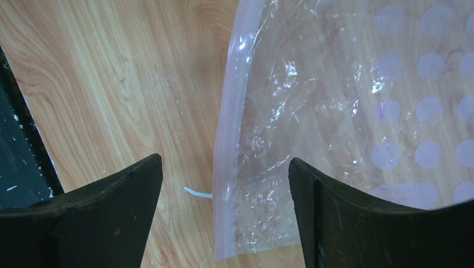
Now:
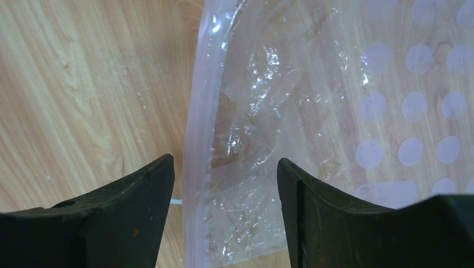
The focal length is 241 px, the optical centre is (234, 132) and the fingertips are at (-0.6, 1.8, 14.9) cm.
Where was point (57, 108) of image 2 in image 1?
[113, 114]
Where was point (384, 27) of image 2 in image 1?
[394, 39]
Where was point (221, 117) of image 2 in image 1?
[246, 120]
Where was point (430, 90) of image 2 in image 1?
[444, 96]
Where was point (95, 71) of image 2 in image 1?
[144, 83]
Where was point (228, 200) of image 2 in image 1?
[252, 194]
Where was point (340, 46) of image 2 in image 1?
[352, 57]
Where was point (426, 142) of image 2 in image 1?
[444, 145]
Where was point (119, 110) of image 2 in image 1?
[161, 115]
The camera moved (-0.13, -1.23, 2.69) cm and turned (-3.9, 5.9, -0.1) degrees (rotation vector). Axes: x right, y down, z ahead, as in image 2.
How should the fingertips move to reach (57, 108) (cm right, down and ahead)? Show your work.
In image 1: (113, 114)
Lens distortion: small, but the parallax is too slight for a reliable depth
Depth by eye ≈ 16.2 cm
Right of the camera ≈ -12.1 cm
Down from the camera ≈ -1.6 cm
Offset = (right, down, depth) − fingertips = (-12.1, -1.6, 16.2) − (-0.6, 1.8, 14.9) = (-11.5, -3.4, 1.3) cm
Would closing now pinch that exact spot? no
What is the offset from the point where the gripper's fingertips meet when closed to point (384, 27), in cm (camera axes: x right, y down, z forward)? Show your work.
In image 1: (394, 39)
Lens distortion: small
Without the rotation = (394, 39) rotated by (3.9, -5.9, 0.1) degrees = (364, 26)
Shift in x = 364 − 384 = -20 px
Pixels from centre = 364 − 234 = 130 px
Depth = (focal length × move right − pixels from centre × move ahead) ÷ shift = (241 × (-0.13) − 130 × 2.69) ÷ (-20) = (-31.33 − 349.7) ÷ (-20) = -381.03 ÷ (-20) = 19.1 cm
Right of the camera ≈ 12.1 cm
Down from the camera ≈ -8.5 cm
Offset = (right, down, depth) − fingertips = (12.1, -8.5, 19.1) − (-0.6, 1.8, 14.9) = (12.7, -10.3, 4.2) cm
Would closing now pinch that exact spot? no
